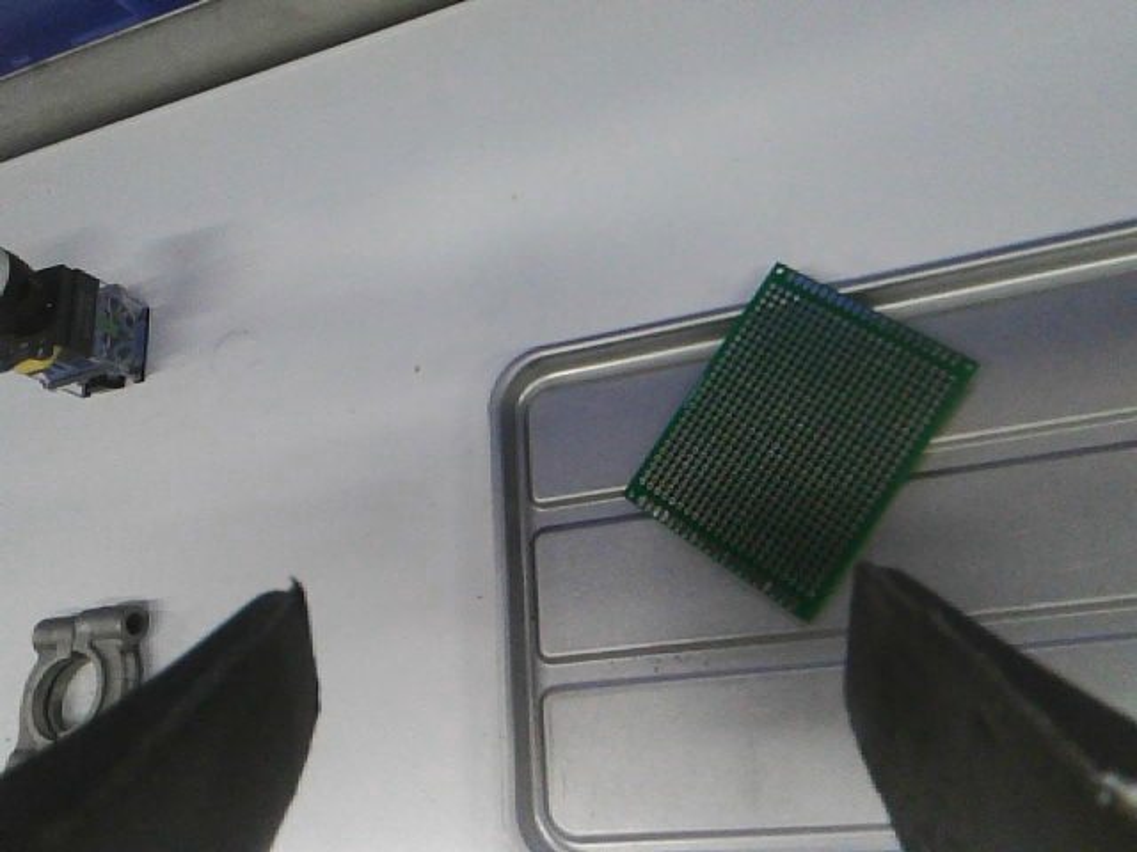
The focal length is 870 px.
If the frame stays fixed, which way must the picture move to put the thin green circuit board @ x=811, y=416 in the centre, right or left? left
Imagine arms parked at each side of the frame. Which arm, right or left, would need to stretch more to reach the thin green circuit board @ x=811, y=416? left
